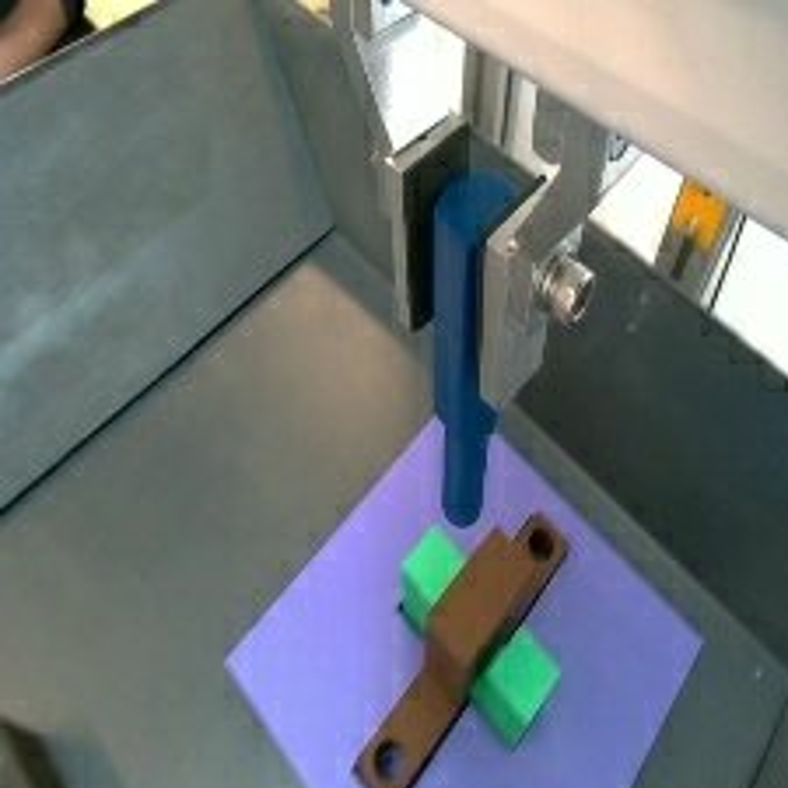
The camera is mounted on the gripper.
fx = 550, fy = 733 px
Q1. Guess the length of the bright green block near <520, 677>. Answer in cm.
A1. 4.9 cm

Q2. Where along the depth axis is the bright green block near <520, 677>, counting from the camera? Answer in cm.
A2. 30.7 cm

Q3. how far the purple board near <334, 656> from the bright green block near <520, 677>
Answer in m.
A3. 0.128 m

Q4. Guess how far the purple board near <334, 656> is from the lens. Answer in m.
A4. 0.362 m

